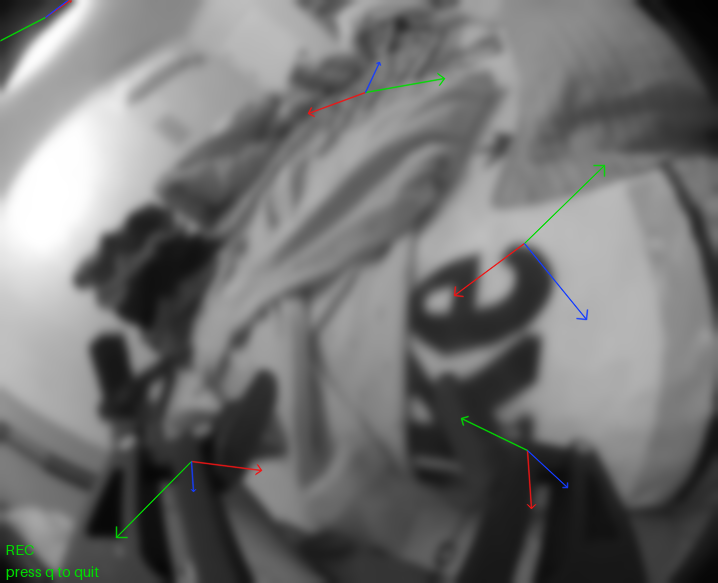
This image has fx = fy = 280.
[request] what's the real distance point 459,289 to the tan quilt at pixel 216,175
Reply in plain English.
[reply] Going straight from point 459,289 to the tan quilt at pixel 216,175 covers 91.4 centimetres.
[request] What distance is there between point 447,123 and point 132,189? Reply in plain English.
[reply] The distance from point 447,123 to point 132,189 is 286.6 centimetres.
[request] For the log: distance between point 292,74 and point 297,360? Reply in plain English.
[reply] The actual distance between point 292,74 and point 297,360 is close to 119.9 centimetres.
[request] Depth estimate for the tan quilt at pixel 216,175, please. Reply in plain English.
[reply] The distance from the camera to the tan quilt at pixel 216,175 comes out to 76.2 centimetres.
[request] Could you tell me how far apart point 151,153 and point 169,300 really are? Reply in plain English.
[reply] The distance from point 151,153 to point 169,300 is 271.0 centimetres.
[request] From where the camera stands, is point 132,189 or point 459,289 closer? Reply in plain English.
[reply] Of point 132,189 and point 459,289, the lower depth value goes to point 459,289.
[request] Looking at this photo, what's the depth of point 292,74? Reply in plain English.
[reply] Point 292,74 appears at a camera distance of 82.4 centimetres.
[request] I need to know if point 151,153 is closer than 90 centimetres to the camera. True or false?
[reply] False
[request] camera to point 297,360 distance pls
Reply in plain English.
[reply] The image puts point 297,360 at a depth of 17.3 centimetres.
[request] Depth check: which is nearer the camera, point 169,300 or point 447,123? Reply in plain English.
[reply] The nearer to the camera, of point 169,300 and point 447,123, is point 447,123.
